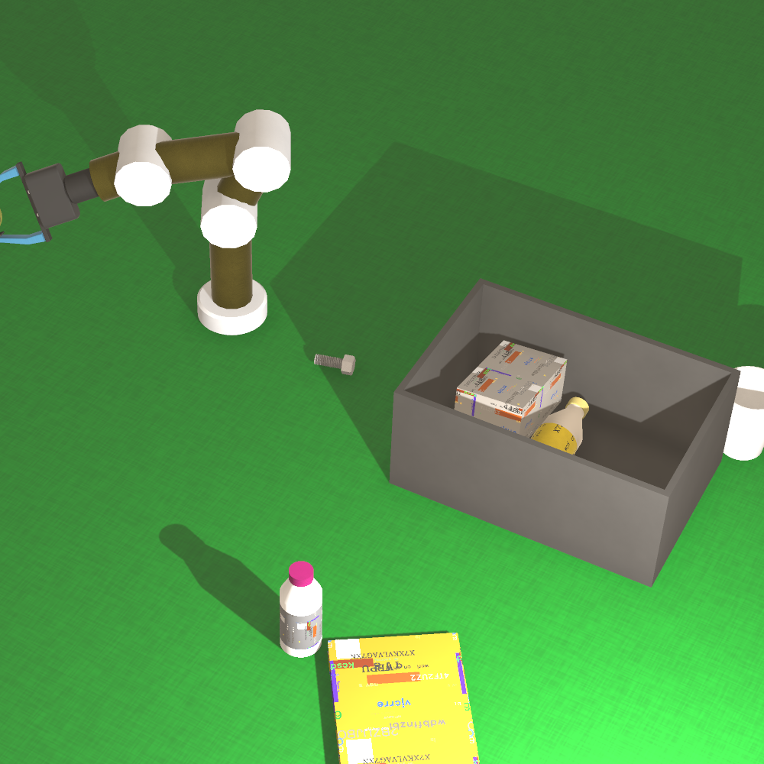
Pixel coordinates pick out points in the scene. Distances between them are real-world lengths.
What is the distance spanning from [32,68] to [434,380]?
109.2 cm

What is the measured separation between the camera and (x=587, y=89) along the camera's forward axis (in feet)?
10.820

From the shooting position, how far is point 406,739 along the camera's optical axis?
228.3 centimetres

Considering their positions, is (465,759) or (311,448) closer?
(465,759)

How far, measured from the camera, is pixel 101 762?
227.1 cm

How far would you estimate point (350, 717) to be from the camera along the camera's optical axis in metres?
2.304

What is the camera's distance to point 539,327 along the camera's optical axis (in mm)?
2657

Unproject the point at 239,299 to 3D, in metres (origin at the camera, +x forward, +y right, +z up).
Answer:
(2.799, -0.206, 0.119)

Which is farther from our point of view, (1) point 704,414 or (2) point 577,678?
(1) point 704,414

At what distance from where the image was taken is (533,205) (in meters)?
3.063

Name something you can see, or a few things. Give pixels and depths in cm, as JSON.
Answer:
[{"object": "cup", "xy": [747, 416], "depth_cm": 259.4}, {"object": "bolt", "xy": [337, 362], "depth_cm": 275.9}]

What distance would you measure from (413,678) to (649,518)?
1.170ft

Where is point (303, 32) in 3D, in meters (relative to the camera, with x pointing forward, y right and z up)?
(3.397, -0.137, 0.613)

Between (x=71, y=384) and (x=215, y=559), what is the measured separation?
0.391 meters

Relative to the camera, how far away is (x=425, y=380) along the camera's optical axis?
2.570 m

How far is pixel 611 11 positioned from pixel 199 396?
3.996 ft

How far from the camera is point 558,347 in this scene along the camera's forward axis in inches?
104.86

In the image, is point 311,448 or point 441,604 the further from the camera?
point 311,448
